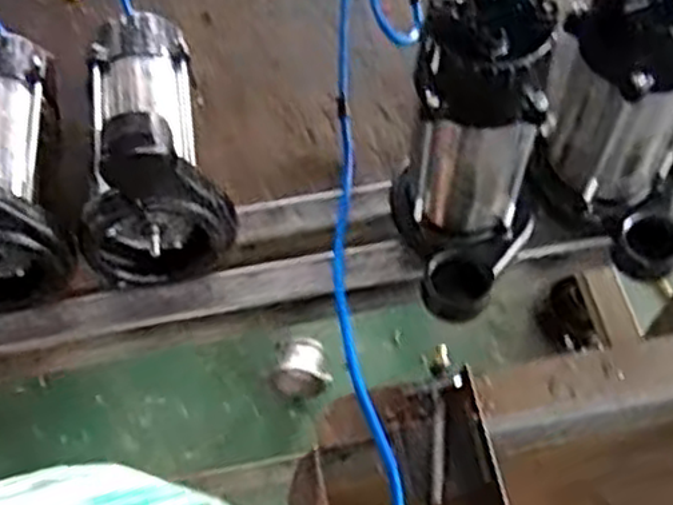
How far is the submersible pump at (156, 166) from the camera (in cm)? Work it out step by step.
Opposite edges: (108, 19), (182, 281)
True size ~ 22.4 cm
Apparent size = sqrt((182 - 108)**2 + (281 - 19)**2) = 272 px
Focal length ~ 900 px
Distance = focal length * true size / apparent size = 900 * 22.4 / 272 = 74.1 cm
